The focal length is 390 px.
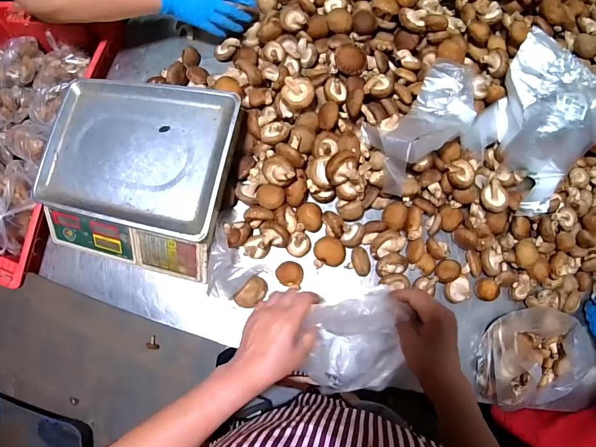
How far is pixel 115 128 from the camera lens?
23.56 inches

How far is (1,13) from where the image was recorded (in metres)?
0.643

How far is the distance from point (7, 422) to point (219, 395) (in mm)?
1592

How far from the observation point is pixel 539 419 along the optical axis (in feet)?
2.229

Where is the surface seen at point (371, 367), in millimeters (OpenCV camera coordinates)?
(106, 199, 503)

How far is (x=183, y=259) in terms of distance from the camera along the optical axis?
24.09 inches

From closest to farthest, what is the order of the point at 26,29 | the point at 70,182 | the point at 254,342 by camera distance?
the point at 254,342 → the point at 70,182 → the point at 26,29

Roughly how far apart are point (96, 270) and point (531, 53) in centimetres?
90.1

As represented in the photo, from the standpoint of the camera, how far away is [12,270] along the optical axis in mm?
595

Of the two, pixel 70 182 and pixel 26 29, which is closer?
pixel 70 182

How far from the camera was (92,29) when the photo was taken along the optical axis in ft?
2.348

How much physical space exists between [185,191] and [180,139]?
9.1 cm

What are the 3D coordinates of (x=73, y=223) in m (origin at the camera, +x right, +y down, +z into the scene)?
(-0.415, -0.001, 0.625)

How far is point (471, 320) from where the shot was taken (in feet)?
2.137

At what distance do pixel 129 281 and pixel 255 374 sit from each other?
0.364 metres

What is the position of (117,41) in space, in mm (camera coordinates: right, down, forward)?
(-386, -405, 707)

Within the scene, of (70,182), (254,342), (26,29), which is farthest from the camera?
(26,29)

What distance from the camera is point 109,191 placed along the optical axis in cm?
57.2

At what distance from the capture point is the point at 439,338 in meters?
0.399

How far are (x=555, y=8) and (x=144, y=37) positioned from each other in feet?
2.897

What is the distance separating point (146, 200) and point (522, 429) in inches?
37.51
